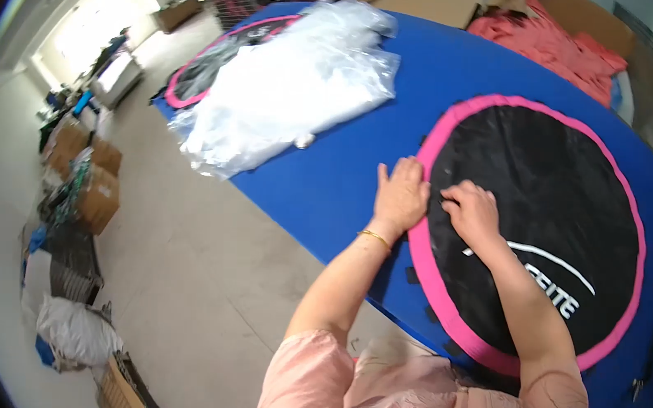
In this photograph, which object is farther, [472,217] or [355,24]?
[355,24]

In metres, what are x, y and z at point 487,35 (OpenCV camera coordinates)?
(0.931, -1.034, 1.044)

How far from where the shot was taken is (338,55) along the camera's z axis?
2.184 ft

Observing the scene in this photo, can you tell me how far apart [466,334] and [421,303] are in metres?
0.105

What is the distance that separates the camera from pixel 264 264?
1.105 metres

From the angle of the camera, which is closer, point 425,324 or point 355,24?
point 425,324

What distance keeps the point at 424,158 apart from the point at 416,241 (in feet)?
0.629

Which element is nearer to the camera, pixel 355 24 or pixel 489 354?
pixel 489 354

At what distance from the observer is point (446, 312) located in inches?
14.88

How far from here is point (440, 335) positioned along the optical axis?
36.9cm

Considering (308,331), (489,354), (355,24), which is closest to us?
(308,331)

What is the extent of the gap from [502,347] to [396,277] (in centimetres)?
26.3

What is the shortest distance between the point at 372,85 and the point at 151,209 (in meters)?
1.781

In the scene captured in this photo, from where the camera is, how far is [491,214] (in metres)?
0.369

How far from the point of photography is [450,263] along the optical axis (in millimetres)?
422

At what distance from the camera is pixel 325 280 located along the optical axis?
355 mm

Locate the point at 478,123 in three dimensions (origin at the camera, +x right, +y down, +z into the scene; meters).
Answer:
(0.377, -0.208, 0.534)

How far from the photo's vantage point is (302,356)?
0.255 m

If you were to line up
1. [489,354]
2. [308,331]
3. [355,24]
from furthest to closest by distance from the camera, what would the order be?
[355,24]
[489,354]
[308,331]

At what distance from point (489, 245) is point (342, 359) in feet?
0.939

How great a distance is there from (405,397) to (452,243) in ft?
1.008

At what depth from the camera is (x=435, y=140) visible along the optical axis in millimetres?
530

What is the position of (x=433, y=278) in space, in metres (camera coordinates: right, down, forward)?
(0.190, 0.134, 0.413)
